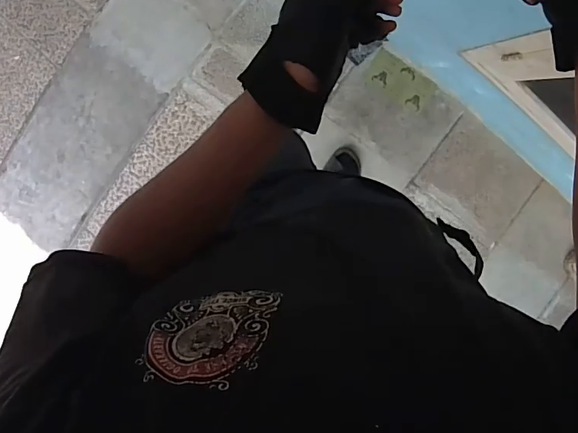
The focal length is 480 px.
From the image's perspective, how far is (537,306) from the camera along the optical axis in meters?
1.51

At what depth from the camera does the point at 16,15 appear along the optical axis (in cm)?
140.0

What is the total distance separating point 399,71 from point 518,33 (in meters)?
0.73

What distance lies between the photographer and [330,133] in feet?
4.89

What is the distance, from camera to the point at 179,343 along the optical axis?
0.856ft

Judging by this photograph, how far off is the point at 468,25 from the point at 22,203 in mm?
1570

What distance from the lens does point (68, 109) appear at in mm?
1500

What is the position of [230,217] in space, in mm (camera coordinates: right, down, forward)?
(-54, 2, 439)

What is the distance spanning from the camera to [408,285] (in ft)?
2.43

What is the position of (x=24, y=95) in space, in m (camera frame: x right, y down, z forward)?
(-0.963, -0.393, 1.479)

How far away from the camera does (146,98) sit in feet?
4.86

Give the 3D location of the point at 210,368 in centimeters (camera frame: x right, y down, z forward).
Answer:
(-4.1, 8.2, 23.9)

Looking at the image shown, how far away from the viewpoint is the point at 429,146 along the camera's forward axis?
1.51 m

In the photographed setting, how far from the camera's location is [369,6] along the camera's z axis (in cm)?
38.0
